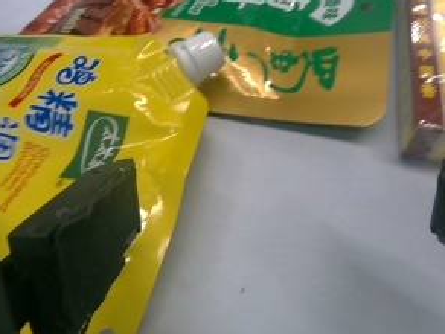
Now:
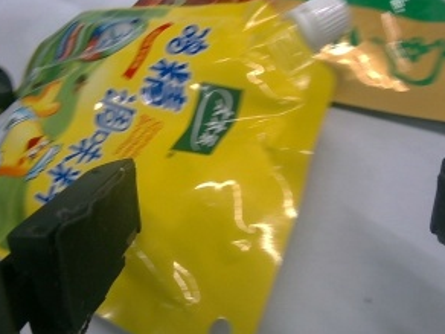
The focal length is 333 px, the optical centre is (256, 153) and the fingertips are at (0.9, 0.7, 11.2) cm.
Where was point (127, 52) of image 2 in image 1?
[15, 84]
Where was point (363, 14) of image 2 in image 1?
[240, 32]
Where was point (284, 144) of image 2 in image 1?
[164, 166]
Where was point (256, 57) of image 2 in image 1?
[142, 88]
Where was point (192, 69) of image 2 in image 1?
[79, 98]
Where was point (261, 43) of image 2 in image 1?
[146, 75]
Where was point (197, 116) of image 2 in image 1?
[84, 143]
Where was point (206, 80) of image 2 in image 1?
[93, 108]
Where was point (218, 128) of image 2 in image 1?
[105, 154]
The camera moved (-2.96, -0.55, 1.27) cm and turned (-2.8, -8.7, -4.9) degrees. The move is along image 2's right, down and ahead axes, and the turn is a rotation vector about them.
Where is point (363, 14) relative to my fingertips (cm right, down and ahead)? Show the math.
In image 1: (240, 32)
Lens distortion: small
Without the rotation = (240, 32) rotated by (2.8, 8.7, 4.9) degrees = (302, 14)
Parallax in x = 302 − 363 = -61 px
Pixels from centre = 302 − 256 = 46 px
Depth = (focal length × move right − pixels from centre × move ahead) ÷ parallax = (333 × (-2.96) − 46 × 1.27) ÷ (-61) = (-985.68 − 58.42) ÷ (-61) = -1044.1 ÷ (-61) = 17.1 cm
Right of the camera = (x − centre x) × depth ÷ focal length = (363 − 256) × 17.1 ÷ 333 = 5.5 cm
Down from the camera = (y − centre y) × depth ÷ focal length = (14 − 153) × 17.1 ÷ 333 = -7.1 cm
Offset = (right, down, depth) − fingertips = (5.5, -7.1, 17.1) − (0.9, 0.7, 11.2) = (4.6, -7.8, 5.9) cm
Would closing now pinch that exact spot? no
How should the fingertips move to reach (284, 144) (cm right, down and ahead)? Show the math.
In image 1: (164, 166)
Lens distortion: small
Without the rotation = (164, 166) rotated by (2.8, 8.7, 4.9) degrees = (217, 144)
Parallax in x = 217 − 284 = -67 px
Pixels from centre = 217 − 256 = -39 px
Depth = (focal length × move right − pixels from centre × move ahead) ÷ parallax = (333 × (-2.96) − (-39) × 1.27) ÷ (-67) = (-985.68 − (-49.53)) ÷ (-67) = -936.15 ÷ (-67) = 14.0 cm
Right of the camera = (x − centre x) × depth ÷ focal length = (284 − 256) × 14.0 ÷ 333 = 1.2 cm
Down from the camera = (y − centre y) × depth ÷ focal length = (144 − 153) × 14.0 ÷ 333 = -0.4 cm
Offset = (right, down, depth) − fingertips = (1.2, -0.4, 14.0) − (0.9, 0.7, 11.2) = (0.3, -1.1, 2.8) cm
Would closing now pinch that exact spot? no
